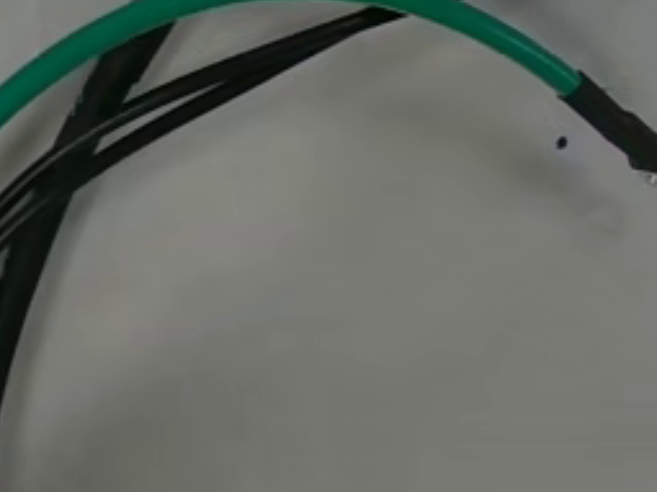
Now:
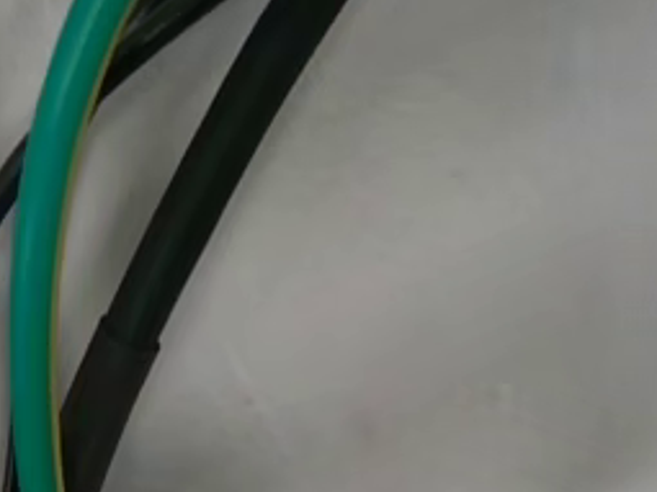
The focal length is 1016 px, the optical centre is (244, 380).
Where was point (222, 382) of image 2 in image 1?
out of view
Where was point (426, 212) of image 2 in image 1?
[139, 377]
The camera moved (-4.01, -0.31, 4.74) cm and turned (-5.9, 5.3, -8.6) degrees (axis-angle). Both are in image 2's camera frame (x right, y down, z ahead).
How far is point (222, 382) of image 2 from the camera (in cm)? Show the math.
In image 1: out of view, so can't triangulate
Depth ≈ 8.9 cm
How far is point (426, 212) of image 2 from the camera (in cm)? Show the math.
In image 1: (139, 377)
Lens distortion: small
Without the rotation = (139, 377) rotated by (5.9, -5.3, 8.6) degrees = (52, 248)
Parallax in x = 52 - 426 = -374 px
Pixels from centre = 52 - 244 = -192 px
Depth = (focal length · move right - pixels from centre · move ahead) / parallax = (1016 · (-4.01) - (-192) · 4.74) / (-374) = (-4074.16 - (-910.08)) / (-374) = -3164.08 / (-374) = 8.5 cm
